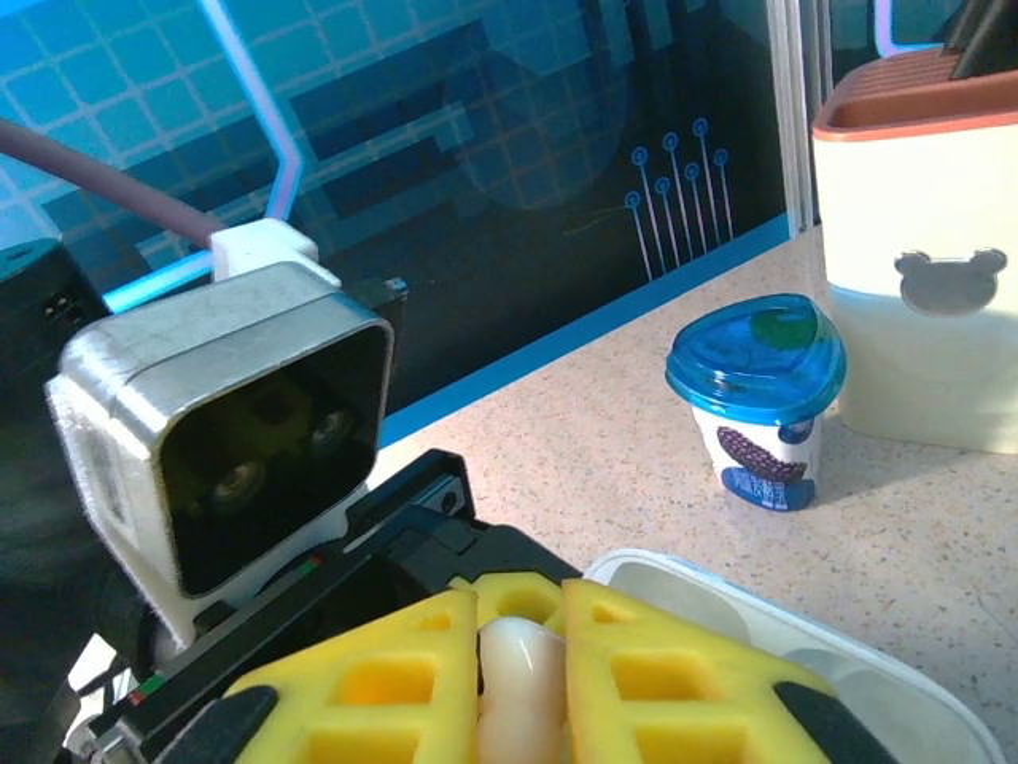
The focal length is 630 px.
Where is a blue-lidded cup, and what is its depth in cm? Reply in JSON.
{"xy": [757, 366], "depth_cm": 34.6}
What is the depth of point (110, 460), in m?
0.082
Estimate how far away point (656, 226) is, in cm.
67.2
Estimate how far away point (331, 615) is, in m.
0.126
